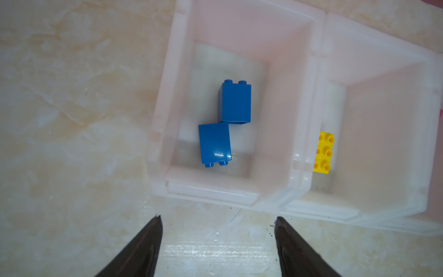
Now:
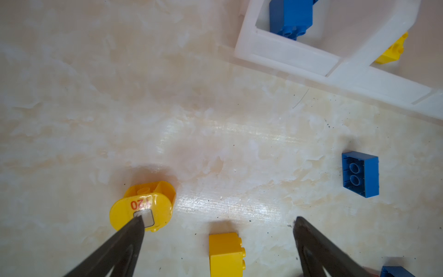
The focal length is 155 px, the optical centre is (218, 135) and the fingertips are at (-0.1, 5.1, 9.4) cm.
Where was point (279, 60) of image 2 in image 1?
[200, 197]
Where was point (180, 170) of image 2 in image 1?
out of view
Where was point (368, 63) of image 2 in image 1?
[285, 203]
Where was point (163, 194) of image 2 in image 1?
out of view
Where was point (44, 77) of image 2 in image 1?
out of view
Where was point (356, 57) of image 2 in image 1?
[271, 200]
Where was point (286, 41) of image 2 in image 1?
[201, 187]
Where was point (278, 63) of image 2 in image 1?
[198, 198]
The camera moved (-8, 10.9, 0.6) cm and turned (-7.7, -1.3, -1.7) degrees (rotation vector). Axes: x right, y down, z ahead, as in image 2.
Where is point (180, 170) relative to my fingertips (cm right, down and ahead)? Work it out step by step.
Same point in image 1: out of view, so can't triangulate
Estimated depth ≈ 19.5 cm
Right of the camera ≈ -4.8 cm
Down from the camera ≈ 4.1 cm
Offset = (right, down, depth) - fingertips = (-4.8, 4.1, 19.5) - (-0.1, 5.1, 9.4) = (-4.7, -1.0, 10.1) cm
Between the fingers? no
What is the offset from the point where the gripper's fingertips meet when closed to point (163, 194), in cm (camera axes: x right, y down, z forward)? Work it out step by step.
Same point in image 1: out of view, so can't triangulate
Estimated depth ≈ 16.5 cm
Right of the camera ≈ -5.9 cm
Down from the camera ≈ 5.9 cm
Offset = (right, down, depth) - fingertips = (-5.9, 5.9, 16.5) - (-0.1, 5.1, 9.4) = (-5.8, 0.8, 7.1) cm
Between the fingers? no
